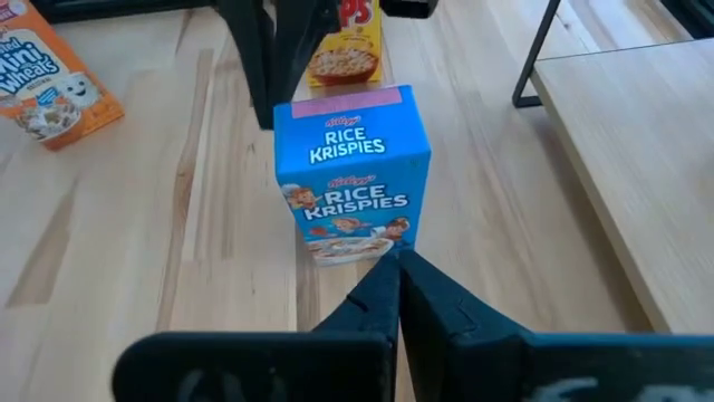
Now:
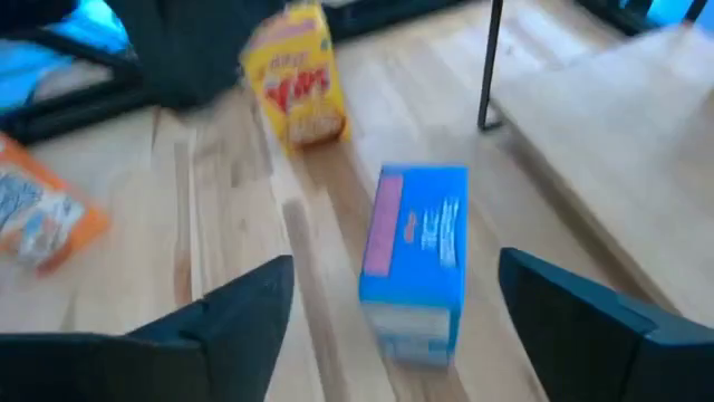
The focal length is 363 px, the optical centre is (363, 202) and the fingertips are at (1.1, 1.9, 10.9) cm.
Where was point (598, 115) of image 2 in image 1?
[643, 109]
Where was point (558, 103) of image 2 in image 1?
[603, 88]
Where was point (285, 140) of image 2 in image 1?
[311, 70]
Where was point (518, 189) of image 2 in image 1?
[537, 170]
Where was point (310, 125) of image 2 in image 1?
[341, 60]
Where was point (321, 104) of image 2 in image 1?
[357, 38]
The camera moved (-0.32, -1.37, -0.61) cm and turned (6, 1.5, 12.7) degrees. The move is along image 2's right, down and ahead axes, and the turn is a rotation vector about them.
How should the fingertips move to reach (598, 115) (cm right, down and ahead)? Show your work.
In image 1: (643, 109)
Lens distortion: small
With the camera's turn undone = (643, 109) rotated by (-6, -1.5, -12.7) degrees = (599, 95)
Shift in y = 95 − 115 = -20 px
Pixels from centre = 95 − 202 = -107 px
Depth = (focal length × move down − pixels from centre × move ahead) / shift = (363 × (-1.37) − (-107) × (-0.61)) / (-20) = (-497.31 − 65.27) / (-20) = -562.58 / (-20) = 28.1 cm
Right of the camera ≈ 18.4 cm
Down from the camera ≈ -6.8 cm
Offset = (right, down, depth) − fingertips = (18.4, -6.8, 28.1) − (1.1, 1.9, 10.9) = (17.3, -8.7, 17.2) cm
Between the fingers? no
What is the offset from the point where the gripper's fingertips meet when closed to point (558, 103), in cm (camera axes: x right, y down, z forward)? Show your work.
In image 1: (603, 88)
Lens distortion: small
With the camera's turn undone = (603, 88) rotated by (-6, -1.5, -12.7) degrees = (557, 84)
Shift in y = 84 − 103 = -19 px
Pixels from centre = 84 − 202 = -118 px
Depth = (focal length × move down − pixels from centre × move ahead) / shift = (363 × (-1.37) − (-118) × (-0.61)) / (-19) = (-497.31 − 71.98) / (-19) = -569.29 / (-19) = 30.0 cm
Right of the camera = (x − centre x) × depth / focal length = (558 − 363) × 30.0 / 363 = 16.1 cm
Down from the camera = (y − centre y) × depth / focal length = (103 − 202) × 30.0 / 363 = -8.2 cm
Offset = (right, down, depth) − fingertips = (16.1, -8.2, 30.0) − (1.1, 1.9, 10.9) = (15.0, -10.1, 19.1) cm
Between the fingers? no
